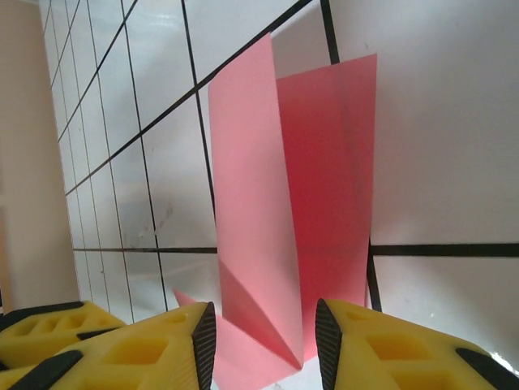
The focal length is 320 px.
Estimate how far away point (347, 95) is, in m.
0.12
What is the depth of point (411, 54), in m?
0.10
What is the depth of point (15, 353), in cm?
13.9
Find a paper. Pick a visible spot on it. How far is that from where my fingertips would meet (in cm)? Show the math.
Where the fingertips would meet: pixel (266, 316), depth ≈ 9.3 cm
Paper: pixel (293, 138), depth ≈ 13.7 cm
Ahead = object depth − fingertip depth = 13.7 − 9.3 = 4.4 cm
Right of the fingertips ≈ 1.2 cm
Down from the fingertips ≈ -6.0 cm
Total distance = √(ahead² + right² + down²) = √(4.4² + 1.2² + (-6.0)²) = 7.5 cm
